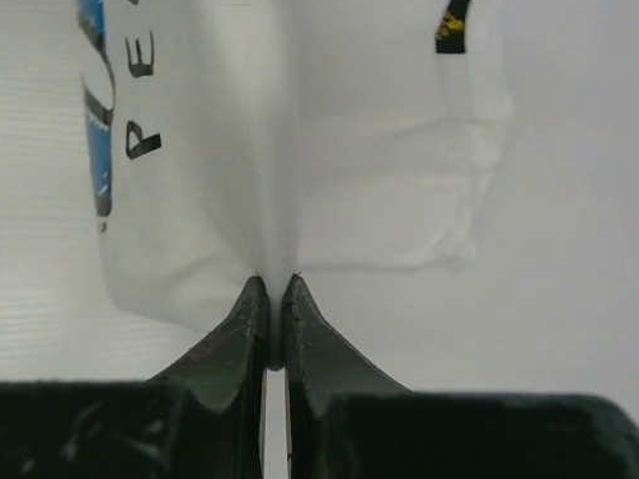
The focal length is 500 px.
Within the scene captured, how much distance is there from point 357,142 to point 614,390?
311mm

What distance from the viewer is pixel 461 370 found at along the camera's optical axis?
1.232 ft

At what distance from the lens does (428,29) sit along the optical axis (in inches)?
12.63

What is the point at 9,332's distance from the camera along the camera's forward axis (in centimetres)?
27.3

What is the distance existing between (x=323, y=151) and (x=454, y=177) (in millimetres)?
96

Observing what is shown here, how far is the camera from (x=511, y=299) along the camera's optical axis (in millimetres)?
380

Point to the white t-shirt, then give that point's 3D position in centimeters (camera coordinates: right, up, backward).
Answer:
(318, 103), at (-0.1, 8.4, -30.6)

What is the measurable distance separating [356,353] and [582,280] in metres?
0.366

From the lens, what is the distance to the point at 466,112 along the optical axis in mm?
340

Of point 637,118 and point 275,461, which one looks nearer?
point 275,461

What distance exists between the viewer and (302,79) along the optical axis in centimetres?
30.0

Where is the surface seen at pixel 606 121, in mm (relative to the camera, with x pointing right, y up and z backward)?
(216, 89, -382)

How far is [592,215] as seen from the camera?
1.285 feet

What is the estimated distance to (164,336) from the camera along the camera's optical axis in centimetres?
30.0

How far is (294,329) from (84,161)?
21.9 cm

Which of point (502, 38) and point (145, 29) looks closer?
point (145, 29)

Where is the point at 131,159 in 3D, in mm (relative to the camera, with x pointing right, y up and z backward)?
(-74, 31, -189)
